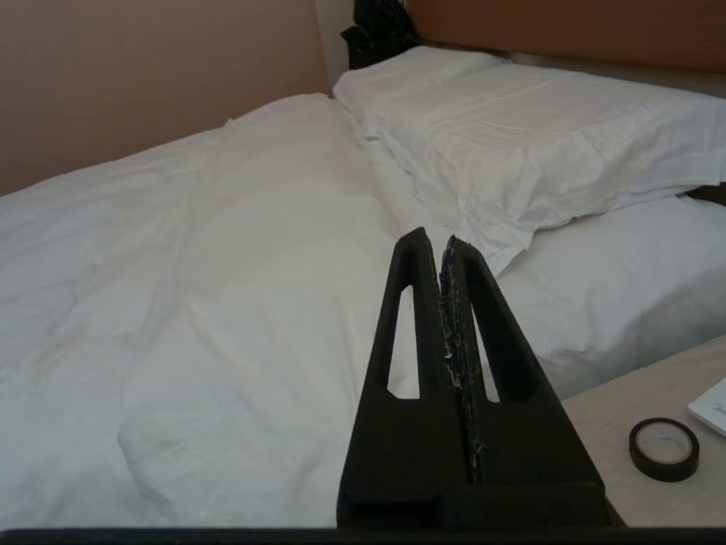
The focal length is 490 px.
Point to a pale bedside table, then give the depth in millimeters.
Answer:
(725, 477), 378 millimeters

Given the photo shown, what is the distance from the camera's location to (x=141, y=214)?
1.154m

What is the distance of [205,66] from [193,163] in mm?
1245

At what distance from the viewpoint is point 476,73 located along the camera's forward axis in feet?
3.959

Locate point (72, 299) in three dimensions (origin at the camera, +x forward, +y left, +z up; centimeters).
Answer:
(83.3, 46.8, -4.4)

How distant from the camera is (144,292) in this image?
0.775 metres

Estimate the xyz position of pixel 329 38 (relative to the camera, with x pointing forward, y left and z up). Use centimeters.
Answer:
(252.1, 16.7, 119.2)

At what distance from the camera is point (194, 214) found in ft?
3.098

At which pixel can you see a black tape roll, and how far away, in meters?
[664,448], 0.405 meters

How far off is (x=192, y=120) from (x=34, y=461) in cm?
234.6

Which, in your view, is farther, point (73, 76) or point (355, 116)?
point (73, 76)

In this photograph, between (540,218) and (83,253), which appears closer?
(540,218)

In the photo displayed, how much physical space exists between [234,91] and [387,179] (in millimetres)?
1876

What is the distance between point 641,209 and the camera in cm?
61.7

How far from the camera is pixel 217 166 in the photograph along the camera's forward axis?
3.958ft

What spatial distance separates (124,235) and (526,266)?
2.748 feet

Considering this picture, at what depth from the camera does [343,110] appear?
151.1 centimetres

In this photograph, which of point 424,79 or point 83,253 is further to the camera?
point 424,79

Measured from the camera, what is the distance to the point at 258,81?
2.581 meters

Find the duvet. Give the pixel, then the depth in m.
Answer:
(183, 264), 0.732 m
